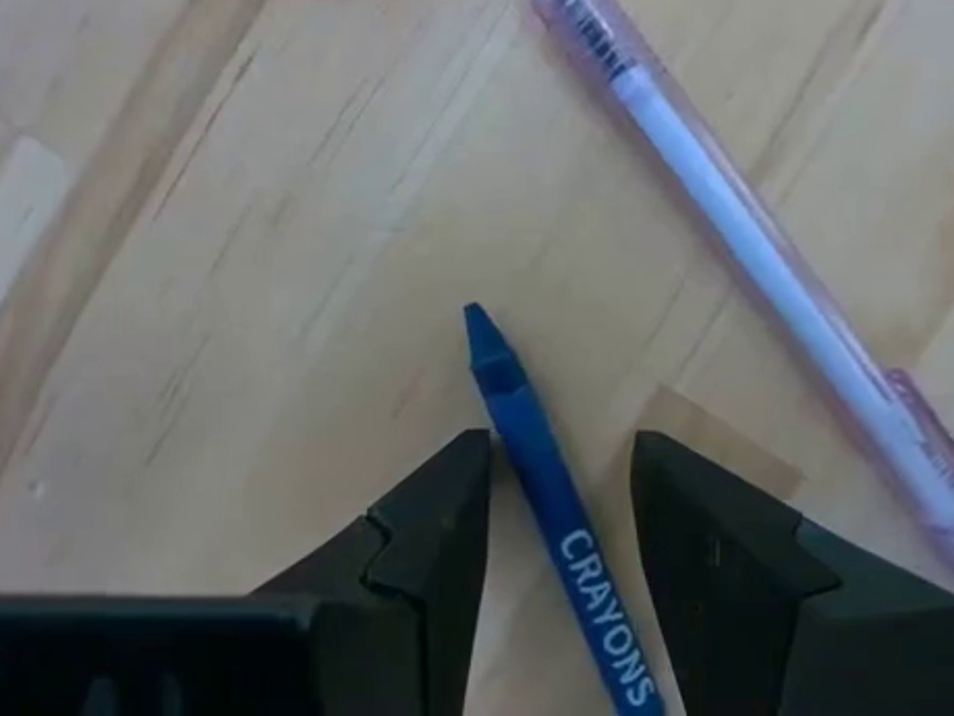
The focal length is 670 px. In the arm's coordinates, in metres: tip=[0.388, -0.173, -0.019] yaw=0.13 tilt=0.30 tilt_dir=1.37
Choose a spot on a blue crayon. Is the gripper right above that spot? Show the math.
Blue crayon: pixel (546, 497)
Where the gripper would land: (570, 465)
Error right in the picture ≈ -0.005 m
Error up in the picture ≈ -0.001 m
Picture right, in the arm's axes = (cos(yaw), sin(yaw)) = (cos(0.13), sin(0.13)) = (0.992, 0.130)
Picture up, in the arm's axes = (-sin(yaw), cos(yaw)) = (-0.130, 0.992)
Move = error right × picture right + error up × picture up = -0.005 × (0.992, 0.130) + (-0.001) × (-0.130, 0.992) = (-0.005, -0.002) m
Goal = tip + move = (0.388, -0.173) + (-0.005, -0.002) = (0.383, -0.175) m
Length of the move = √((-0.005)² + (-0.002)²) = 0.005 m
Lined up (within 0.02 m)? 0.005 < 0.02, so yes
